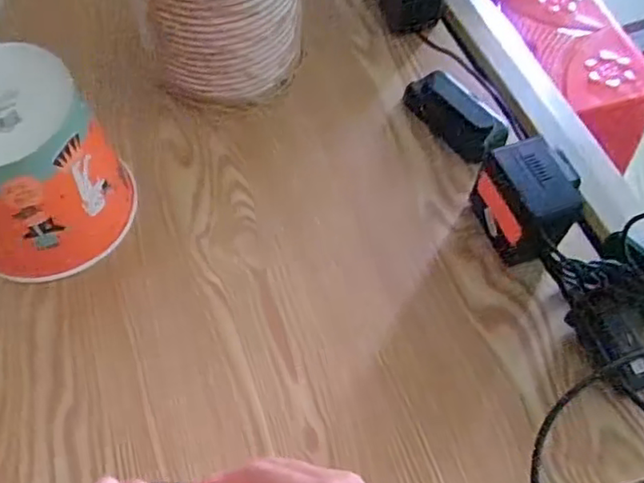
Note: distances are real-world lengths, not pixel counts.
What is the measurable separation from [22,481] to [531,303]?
432mm

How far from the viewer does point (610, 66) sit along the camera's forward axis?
3.203 ft

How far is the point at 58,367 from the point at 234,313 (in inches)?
6.07

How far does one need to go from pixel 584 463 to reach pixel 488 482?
0.233 feet

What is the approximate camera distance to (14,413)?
0.45m

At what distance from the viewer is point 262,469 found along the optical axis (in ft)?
0.97

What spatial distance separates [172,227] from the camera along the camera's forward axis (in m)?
0.56

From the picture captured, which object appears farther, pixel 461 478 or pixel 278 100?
pixel 278 100

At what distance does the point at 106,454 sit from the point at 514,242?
36.9 cm

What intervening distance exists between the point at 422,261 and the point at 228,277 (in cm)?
17.1

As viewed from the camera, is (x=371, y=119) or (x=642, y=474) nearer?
(x=642, y=474)

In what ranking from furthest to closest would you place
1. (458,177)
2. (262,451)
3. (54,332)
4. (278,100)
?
(278,100) > (458,177) > (54,332) > (262,451)

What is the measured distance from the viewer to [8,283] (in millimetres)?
513

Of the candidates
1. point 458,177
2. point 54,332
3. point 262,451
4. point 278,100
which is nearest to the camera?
point 262,451

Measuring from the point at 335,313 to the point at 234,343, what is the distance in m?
0.09

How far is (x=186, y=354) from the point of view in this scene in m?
0.49

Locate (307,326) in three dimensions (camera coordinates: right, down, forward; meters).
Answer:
(-0.013, 0.072, 0.508)

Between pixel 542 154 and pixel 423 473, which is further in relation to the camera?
pixel 542 154

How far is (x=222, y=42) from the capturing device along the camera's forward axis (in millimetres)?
583

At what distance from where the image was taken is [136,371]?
0.48 m

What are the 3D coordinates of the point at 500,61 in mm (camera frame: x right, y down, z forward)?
(194, -196, 730)

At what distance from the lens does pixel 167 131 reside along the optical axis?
2.039 feet

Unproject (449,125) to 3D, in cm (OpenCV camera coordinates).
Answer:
(12.0, -10.9, 62.4)
